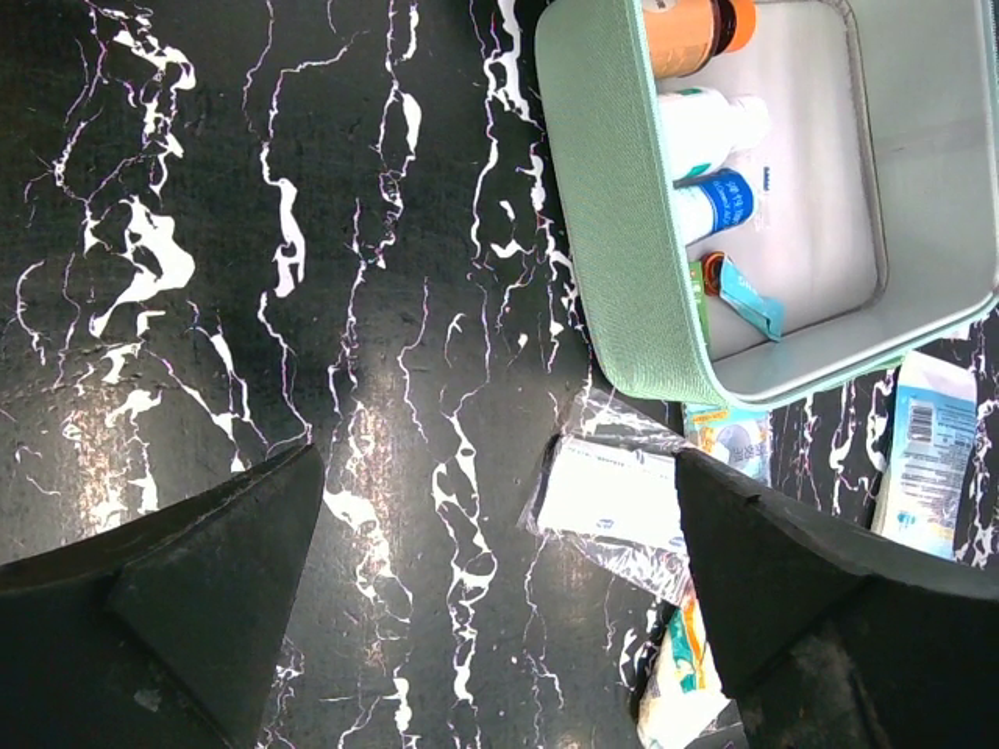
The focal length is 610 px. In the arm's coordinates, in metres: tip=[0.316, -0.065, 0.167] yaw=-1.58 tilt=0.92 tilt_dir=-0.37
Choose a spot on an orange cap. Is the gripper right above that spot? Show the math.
Orange cap: pixel (737, 46)
Where the gripper would land: (360, 410)
Offset right in the picture ≈ 0.193 m
Offset up in the picture ≈ 0.197 m
Picture right, in the arm's axes = (cos(yaw), sin(yaw)) = (cos(-1.58), sin(-1.58)) = (-0.009, -1.000)
Picture up, in the arm's axes = (-sin(yaw), cos(yaw)) = (1.000, -0.009)
Move = offset right * picture right + offset up * picture up = 0.193 * (-0.009, -1.000) + 0.197 * (1.000, -0.009) = (0.195, -0.195) m
Goal = tip + move = (0.316, -0.065) + (0.195, -0.195) = (0.511, -0.260) m
Distance to move = sqrt(0.195^2 + (-0.195)^2) = 0.276 m
Lined up (within 0.02 m)? 0.276 >= 0.02, so no
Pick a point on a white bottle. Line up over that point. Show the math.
White bottle: pixel (709, 125)
Where the gripper would land: (360, 410)
Offset right in the picture ≈ 0.163 m
Offset up in the picture ≈ 0.145 m
Picture right, in the arm's axes = (cos(yaw), sin(yaw)) = (cos(-1.58), sin(-1.58)) = (-0.009, -1.000)
Picture up, in the arm's axes = (-sin(yaw), cos(yaw)) = (1.000, -0.009)
Move = offset right * picture right + offset up * picture up = 0.163 * (-0.009, -1.000) + 0.145 * (1.000, -0.009) = (0.144, -0.164) m
Goal = tip + move = (0.316, -0.065) + (0.144, -0.164) = (0.460, -0.229) m
Distance to move = sqrt(0.144^2 + (-0.164)^2) = 0.218 m
Lined up before the move (within 0.02 m)? 0.218 >= 0.02, so no
